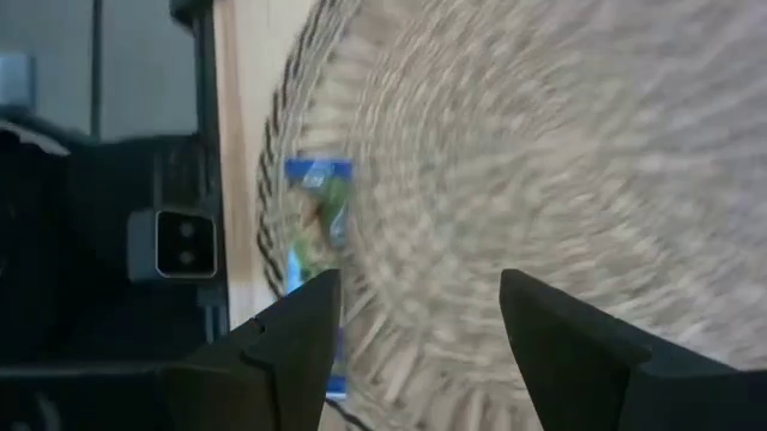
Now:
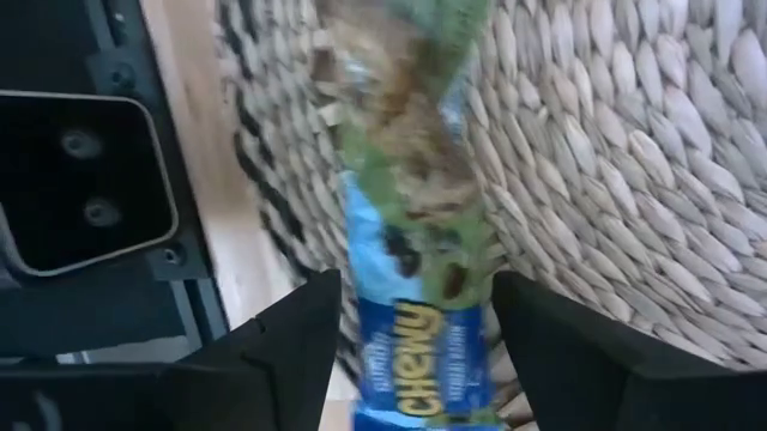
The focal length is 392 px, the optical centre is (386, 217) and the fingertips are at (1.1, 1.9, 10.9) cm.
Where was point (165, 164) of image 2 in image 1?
[217, 244]
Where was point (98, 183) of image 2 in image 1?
[189, 245]
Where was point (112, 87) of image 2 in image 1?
[202, 212]
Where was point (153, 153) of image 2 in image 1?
[213, 239]
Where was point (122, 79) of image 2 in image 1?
[207, 208]
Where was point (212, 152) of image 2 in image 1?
[240, 245]
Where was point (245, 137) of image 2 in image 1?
[262, 236]
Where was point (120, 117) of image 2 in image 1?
[202, 221]
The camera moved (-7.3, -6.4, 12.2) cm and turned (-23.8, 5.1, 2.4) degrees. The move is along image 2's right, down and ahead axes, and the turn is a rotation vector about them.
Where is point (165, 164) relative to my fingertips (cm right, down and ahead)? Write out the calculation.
Same point in image 1: (217, 244)
Lens distortion: small
With the camera's turn undone = (217, 244) rotated by (23.8, -5.1, -2.4) degrees = (160, 82)
Shift in y = 82 − 164 = -82 px
Pixels from centre = 82 − 217 = -135 px
Depth = (focal length × move down − pixels from centre × move ahead) ÷ shift = (392 × (-6.4) − (-135) × 12.2) ÷ (-82) = (-2508.8 − (-1647)) ÷ (-82) = -861.8 ÷ (-82) = 10.5 cm
Right of the camera = (x − centre x) × depth ÷ focal length = (165 − 386) × 10.5 ÷ 392 = -5.9 cm
Down from the camera = (y − centre y) × depth ÷ focal length = (164 − 217) × 10.5 ÷ 392 = -1.4 cm
From the fingertips = (right, down, depth) − fingertips = (-5.9, -1.4, 10.5) − (1.1, 1.9, 10.9) = (-7.0, -3.3, -0.4) cm
Between the fingers? no
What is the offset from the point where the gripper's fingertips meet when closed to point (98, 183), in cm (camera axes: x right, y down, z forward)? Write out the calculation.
Same point in image 1: (189, 245)
Lens distortion: small
With the camera's turn undone = (189, 245) rotated by (23.8, -5.1, -2.4) degrees = (128, 84)
Shift in y = 84 − 183 = -99 px
Pixels from centre = 84 − 217 = -133 px
Depth = (focal length × move down − pixels from centre × move ahead) ÷ shift = (392 × (-6.4) − (-133) × 12.2) ÷ (-99) = (-2508.8 − (-1622.6)) ÷ (-99) = -886.2 ÷ (-99) = 9.0 cm
Right of the camera = (x − centre x) × depth ÷ focal length = (98 − 386) × 9.0 ÷ 392 = -6.6 cm
Down from the camera = (y − centre y) × depth ÷ focal length = (183 − 217) × 9.0 ÷ 392 = -0.8 cm
From the fingertips = (right, down, depth) − fingertips = (-6.6, -0.8, 9.0) − (1.1, 1.9, 10.9) = (-7.7, -2.7, -1.9) cm
Between the fingers? no
